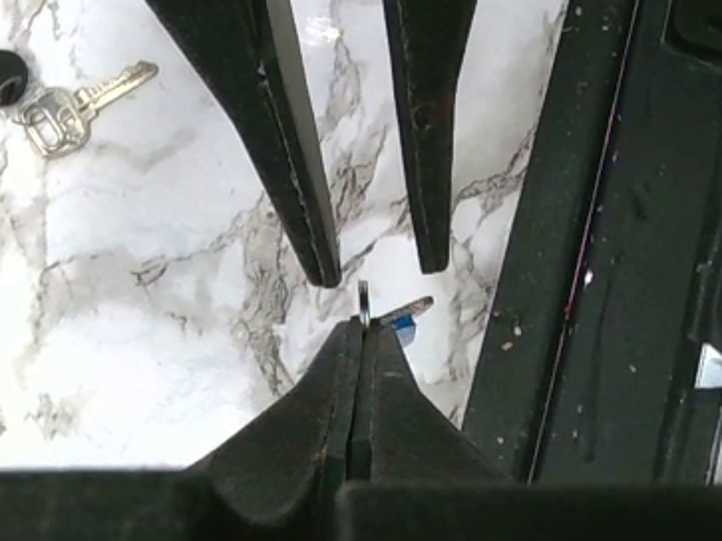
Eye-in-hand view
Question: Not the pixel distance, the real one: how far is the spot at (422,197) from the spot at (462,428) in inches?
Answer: About 6.6 in.

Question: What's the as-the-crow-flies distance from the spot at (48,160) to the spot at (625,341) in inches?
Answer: About 8.8 in.

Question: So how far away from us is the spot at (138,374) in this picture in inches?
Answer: About 11.1 in.

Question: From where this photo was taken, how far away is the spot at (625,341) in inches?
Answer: About 11.1 in.

